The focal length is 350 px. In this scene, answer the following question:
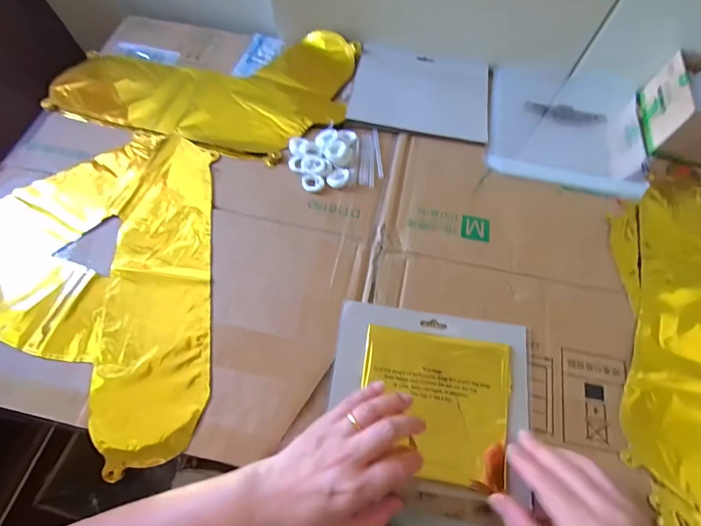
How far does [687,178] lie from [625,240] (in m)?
0.158

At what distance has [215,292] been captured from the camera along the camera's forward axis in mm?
371

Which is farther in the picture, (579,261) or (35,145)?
(35,145)

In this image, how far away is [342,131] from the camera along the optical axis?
0.468m

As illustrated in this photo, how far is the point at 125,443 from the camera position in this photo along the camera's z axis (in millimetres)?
320

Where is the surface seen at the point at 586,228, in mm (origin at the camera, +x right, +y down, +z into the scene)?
(287, -42, 415)

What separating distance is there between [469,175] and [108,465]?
1.617ft

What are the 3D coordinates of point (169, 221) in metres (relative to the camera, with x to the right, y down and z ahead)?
(-0.213, -0.048, 0.413)

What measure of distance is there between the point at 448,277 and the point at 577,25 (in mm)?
541

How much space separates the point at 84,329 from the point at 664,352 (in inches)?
23.48

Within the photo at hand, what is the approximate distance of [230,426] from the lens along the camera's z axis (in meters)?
0.322

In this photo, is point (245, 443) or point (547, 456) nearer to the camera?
point (547, 456)

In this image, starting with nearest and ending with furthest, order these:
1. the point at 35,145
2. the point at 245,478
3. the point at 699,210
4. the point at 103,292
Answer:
the point at 245,478, the point at 103,292, the point at 699,210, the point at 35,145

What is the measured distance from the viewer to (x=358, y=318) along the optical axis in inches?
14.13

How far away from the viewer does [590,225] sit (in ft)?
1.367

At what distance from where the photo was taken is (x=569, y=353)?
0.353 metres

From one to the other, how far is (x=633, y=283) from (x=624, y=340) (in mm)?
68

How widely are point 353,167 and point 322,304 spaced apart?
0.614ft

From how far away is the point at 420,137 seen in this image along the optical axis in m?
0.476

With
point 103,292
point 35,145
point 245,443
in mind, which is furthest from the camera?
point 35,145

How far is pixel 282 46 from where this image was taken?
0.559m

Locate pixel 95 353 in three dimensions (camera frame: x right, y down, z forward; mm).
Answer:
(-254, 90, 348)

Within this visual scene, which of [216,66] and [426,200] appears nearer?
[426,200]
